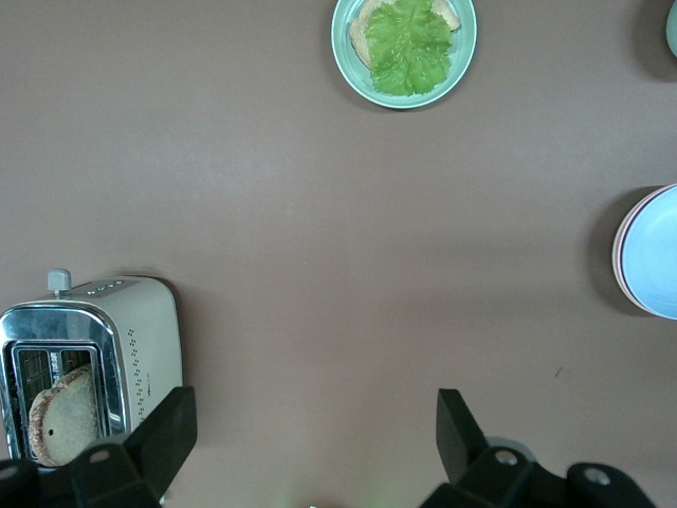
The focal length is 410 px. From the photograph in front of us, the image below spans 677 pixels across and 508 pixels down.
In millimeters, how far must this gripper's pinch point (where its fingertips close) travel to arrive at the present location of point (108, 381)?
423

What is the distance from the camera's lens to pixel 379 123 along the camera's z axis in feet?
1.971

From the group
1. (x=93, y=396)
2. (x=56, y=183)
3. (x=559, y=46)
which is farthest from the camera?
(x=56, y=183)

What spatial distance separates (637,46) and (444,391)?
0.677 meters

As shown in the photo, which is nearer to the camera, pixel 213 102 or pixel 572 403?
pixel 213 102

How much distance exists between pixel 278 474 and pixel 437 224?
1.592 ft

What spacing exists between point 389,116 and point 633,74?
0.353 metres

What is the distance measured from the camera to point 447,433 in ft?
0.437

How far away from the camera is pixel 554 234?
617mm

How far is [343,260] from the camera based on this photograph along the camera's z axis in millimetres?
628

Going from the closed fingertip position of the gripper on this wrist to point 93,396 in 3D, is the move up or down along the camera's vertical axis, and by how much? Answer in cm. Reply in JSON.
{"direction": "down", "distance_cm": 11.0}

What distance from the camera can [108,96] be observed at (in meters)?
0.606

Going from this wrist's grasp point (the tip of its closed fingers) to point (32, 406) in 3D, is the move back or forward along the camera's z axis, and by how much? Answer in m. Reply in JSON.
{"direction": "forward", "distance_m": 0.289}

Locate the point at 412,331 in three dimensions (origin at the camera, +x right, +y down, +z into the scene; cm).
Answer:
(11.0, 11.4, 64.2)

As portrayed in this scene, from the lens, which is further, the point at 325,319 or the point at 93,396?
the point at 325,319

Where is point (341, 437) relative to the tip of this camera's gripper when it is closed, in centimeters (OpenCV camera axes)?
(0.9, 23.1, 50.5)

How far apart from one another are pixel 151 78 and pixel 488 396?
0.710 meters

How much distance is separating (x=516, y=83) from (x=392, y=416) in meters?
0.542

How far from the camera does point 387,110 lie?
23.56 inches

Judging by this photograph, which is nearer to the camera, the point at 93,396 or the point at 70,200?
the point at 93,396

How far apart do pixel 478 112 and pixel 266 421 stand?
1.914 ft

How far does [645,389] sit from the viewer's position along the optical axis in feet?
2.119

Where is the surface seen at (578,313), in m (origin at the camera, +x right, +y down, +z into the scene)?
(0.367, 0.086, 0.632)

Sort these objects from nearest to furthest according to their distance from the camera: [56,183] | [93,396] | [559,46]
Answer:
[93,396]
[559,46]
[56,183]

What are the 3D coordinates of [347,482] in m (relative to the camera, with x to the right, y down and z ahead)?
(0.009, 0.372, 0.679)

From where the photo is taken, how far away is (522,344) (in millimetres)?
641

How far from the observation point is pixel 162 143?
613mm
